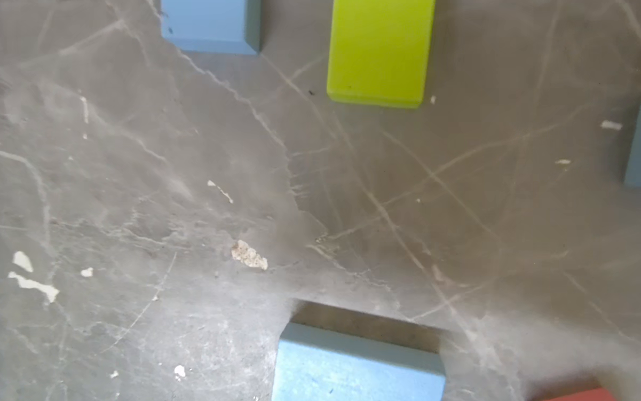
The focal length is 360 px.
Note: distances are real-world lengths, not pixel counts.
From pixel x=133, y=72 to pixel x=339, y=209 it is 0.091 meters.
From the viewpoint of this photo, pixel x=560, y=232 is 0.126 meters away.
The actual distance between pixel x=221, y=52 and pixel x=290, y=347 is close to 0.103 meters.
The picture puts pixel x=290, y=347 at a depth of 0.127 meters.
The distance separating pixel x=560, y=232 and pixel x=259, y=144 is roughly 0.111 meters.
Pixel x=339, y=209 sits 0.135 meters from the camera.
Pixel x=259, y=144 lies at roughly 0.138 meters from the camera.
